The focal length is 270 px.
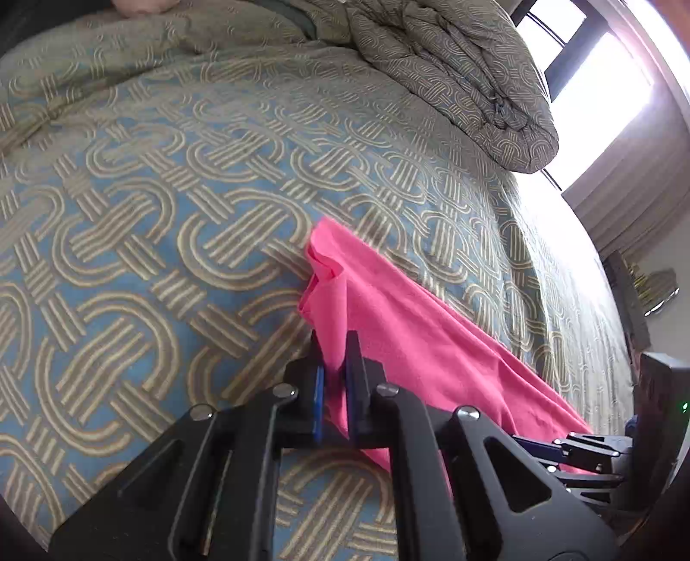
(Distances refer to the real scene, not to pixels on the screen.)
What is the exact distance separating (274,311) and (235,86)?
272mm

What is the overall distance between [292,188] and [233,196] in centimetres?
4.5

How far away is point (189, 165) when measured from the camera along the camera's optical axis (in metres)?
0.161

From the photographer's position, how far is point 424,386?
0.139m

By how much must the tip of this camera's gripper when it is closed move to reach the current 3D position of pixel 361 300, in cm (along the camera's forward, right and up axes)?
(1.8, 1.6, 1.8)

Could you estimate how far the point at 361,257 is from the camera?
169mm

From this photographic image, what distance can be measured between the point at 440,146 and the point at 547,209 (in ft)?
1.661

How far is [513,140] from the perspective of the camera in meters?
0.464

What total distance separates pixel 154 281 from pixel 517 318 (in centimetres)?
31.3

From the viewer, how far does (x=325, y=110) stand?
28.1cm

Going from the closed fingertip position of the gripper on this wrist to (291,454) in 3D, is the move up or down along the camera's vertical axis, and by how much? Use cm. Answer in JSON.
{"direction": "down", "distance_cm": 4.8}

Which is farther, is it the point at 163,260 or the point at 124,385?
the point at 163,260

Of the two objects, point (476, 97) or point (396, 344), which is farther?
point (476, 97)

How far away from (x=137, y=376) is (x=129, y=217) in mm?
94

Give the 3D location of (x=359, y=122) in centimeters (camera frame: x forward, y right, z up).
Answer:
(29.5, 3.2, 18.6)

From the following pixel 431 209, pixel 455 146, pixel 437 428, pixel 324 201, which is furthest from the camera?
pixel 455 146

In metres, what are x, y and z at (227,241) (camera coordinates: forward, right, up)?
(0.145, -0.062, 0.017)

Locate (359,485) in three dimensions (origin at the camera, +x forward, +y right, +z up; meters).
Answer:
(0.099, 0.013, -0.106)

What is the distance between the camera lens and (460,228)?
260 millimetres

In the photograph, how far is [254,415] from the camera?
64 mm

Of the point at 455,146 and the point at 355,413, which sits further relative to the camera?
the point at 455,146

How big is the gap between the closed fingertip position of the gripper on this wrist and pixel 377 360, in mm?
29

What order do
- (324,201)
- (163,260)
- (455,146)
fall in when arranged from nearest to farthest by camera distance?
(163,260)
(324,201)
(455,146)

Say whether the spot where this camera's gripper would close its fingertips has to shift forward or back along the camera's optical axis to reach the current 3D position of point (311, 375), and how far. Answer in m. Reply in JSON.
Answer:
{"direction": "back", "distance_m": 0.042}

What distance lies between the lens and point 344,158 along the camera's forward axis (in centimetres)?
23.7

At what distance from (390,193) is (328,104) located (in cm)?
16.4

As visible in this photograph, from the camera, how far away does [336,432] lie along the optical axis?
0.111 m
